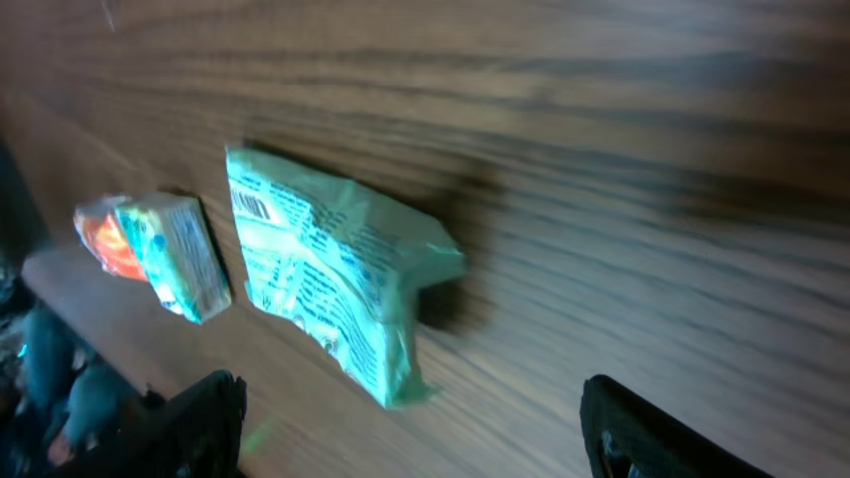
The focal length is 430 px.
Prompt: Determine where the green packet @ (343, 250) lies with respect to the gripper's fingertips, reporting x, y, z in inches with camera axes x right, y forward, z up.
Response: -1.0, 1.7, 1.2

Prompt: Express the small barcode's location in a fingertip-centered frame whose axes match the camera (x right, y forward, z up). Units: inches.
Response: -2.8, 3.1, 1.9

